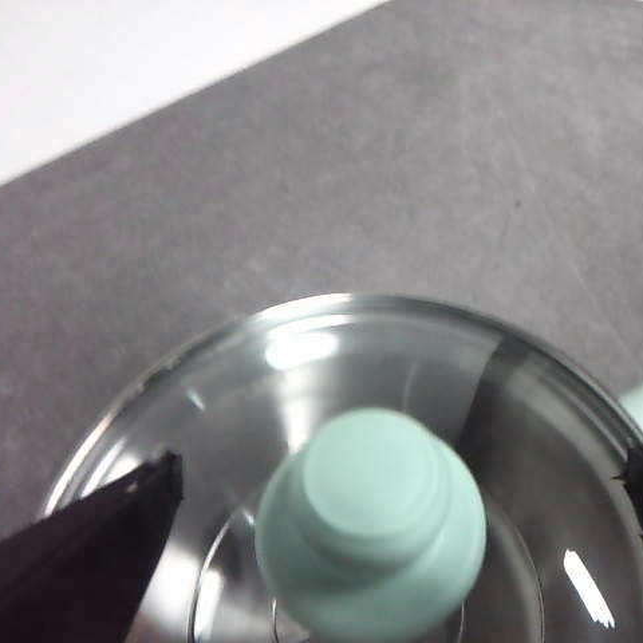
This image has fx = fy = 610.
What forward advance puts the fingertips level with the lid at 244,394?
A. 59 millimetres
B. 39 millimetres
A
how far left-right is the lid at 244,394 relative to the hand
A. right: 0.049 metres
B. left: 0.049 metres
B
